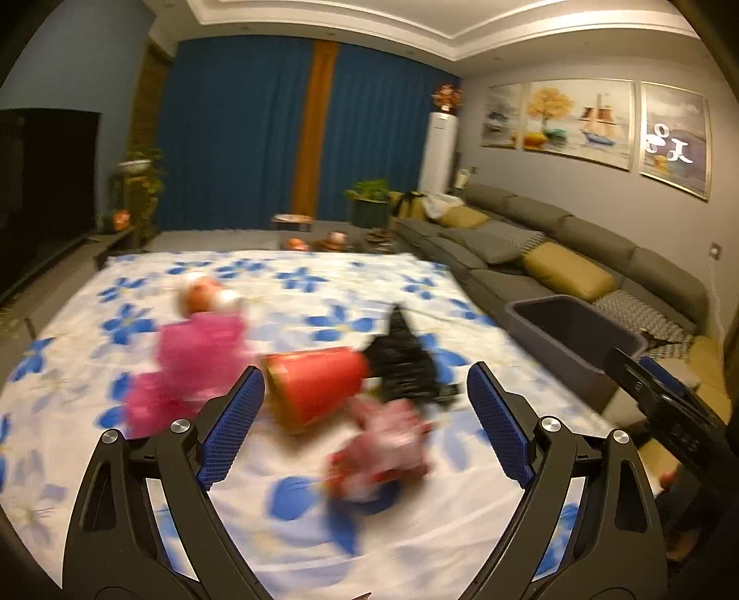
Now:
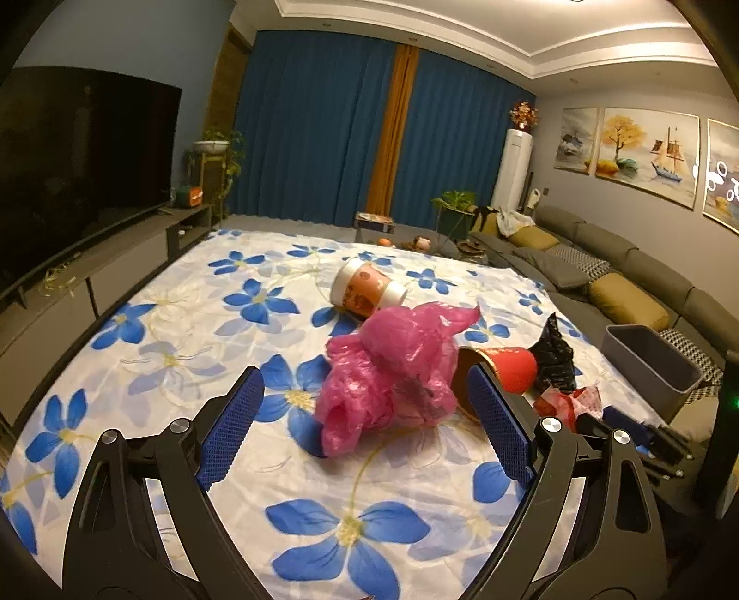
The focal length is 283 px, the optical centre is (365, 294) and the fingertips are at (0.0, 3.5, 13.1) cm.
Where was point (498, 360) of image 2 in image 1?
[296, 366]
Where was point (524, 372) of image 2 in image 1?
[337, 377]
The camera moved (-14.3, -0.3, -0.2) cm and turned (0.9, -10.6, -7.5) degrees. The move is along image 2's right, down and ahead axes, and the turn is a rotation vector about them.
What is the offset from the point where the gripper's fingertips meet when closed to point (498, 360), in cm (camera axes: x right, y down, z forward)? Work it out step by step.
In image 1: (296, 366)
Lens distortion: too large to triangulate
Depth ≈ 22.6 cm
Right of the camera ≈ 11.8 cm
Down from the camera ≈ 5.9 cm
From the fingertips = (right, down, depth) - fingertips = (11.8, 5.9, 22.6) - (0.0, 3.5, 13.1) = (11.8, 2.4, 9.5) cm
Is that point where the fingertips would close? no
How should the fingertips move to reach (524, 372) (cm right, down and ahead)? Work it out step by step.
In image 1: (337, 377)
Lens distortion: too large to triangulate
Depth ≈ 23.4 cm
Right of the camera ≈ 15.3 cm
Down from the camera ≈ 7.5 cm
From the fingertips = (right, down, depth) - fingertips = (15.3, 7.5, 23.4) - (0.0, 3.5, 13.1) = (15.3, 4.0, 10.3) cm
Is that point where the fingertips would close? no
